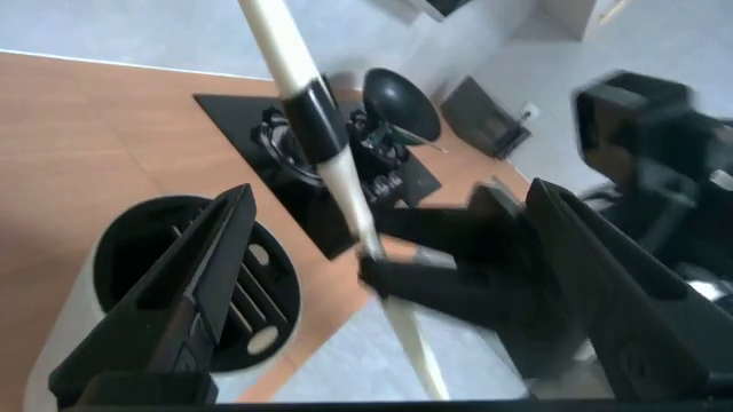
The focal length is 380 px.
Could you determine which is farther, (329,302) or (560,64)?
(560,64)

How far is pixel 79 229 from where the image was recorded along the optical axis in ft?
1.340

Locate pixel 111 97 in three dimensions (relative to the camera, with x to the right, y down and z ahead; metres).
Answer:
(-0.393, -0.172, 0.561)

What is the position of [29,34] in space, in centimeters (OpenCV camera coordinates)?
(-46.9, -24.3, 50.6)

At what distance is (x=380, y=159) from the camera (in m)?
0.824

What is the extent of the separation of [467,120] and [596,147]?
1.423 metres

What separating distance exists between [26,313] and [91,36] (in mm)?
446

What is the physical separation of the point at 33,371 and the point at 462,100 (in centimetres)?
156.2

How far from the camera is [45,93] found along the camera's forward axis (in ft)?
1.598

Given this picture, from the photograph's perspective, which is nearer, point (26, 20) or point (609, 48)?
point (26, 20)

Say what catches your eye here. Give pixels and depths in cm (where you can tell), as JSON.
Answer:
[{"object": "spatula", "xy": [281, 57]}, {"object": "holder", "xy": [75, 309], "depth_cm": 21.6}]

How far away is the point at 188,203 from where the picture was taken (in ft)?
0.850

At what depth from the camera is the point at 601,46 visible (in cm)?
148.6

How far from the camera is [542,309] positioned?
0.157 m

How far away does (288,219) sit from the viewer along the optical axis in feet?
2.023

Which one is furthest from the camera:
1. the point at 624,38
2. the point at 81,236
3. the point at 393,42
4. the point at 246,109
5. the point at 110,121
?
the point at 624,38

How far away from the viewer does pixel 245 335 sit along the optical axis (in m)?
0.230

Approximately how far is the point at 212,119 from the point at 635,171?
0.679 m
